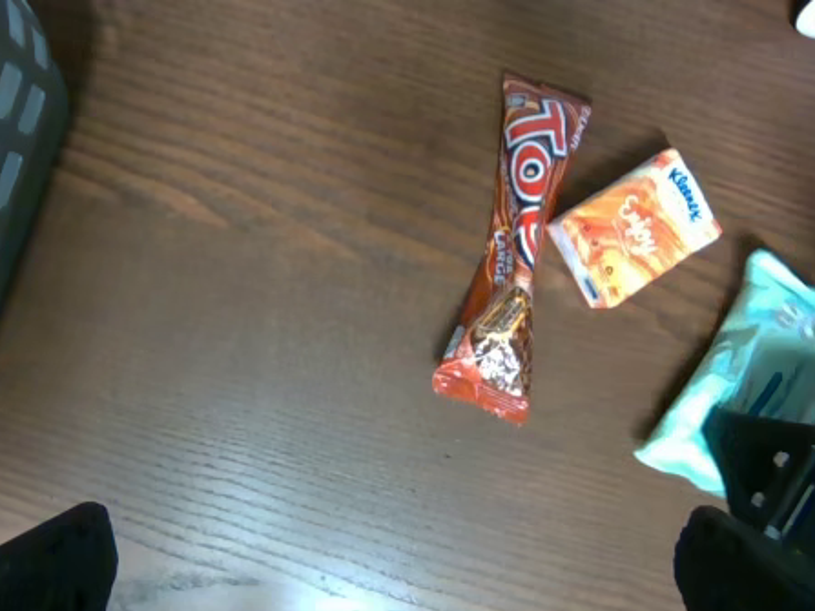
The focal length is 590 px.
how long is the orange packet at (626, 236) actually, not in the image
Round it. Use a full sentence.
At its longest, the orange packet at (626, 236) measures roughly 3 inches.

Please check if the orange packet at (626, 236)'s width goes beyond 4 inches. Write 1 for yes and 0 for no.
0

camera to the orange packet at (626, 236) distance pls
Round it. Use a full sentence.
The distance from the camera to the orange packet at (626, 236) comes out to 12 inches.

